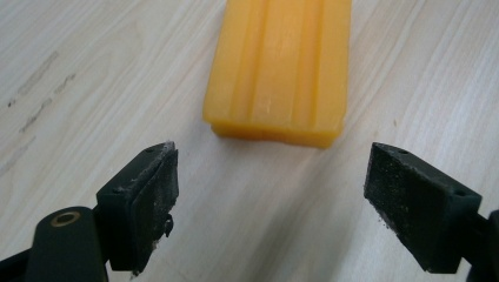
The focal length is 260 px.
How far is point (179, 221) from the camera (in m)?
0.14
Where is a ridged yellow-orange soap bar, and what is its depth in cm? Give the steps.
Pixel: (275, 98)
Edges: (212, 68), (346, 74)
Size in pixels = √((346 - 212)² + (74 - 68)²) = 134 px
Real size ≈ 6.9 cm
Distance = focal length × real size / size in pixels = 260 × 6.9 / 134 = 13.4 cm
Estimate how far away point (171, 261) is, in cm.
13.7
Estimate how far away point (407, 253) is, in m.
0.13
